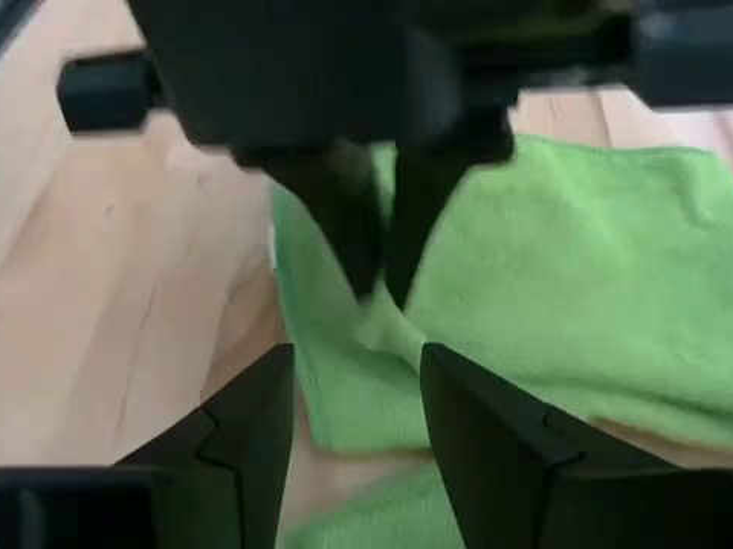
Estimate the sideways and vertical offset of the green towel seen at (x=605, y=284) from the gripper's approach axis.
right 4.4 inches, then down 0.8 inches
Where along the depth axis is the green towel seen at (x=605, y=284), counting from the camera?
about 8.2 inches
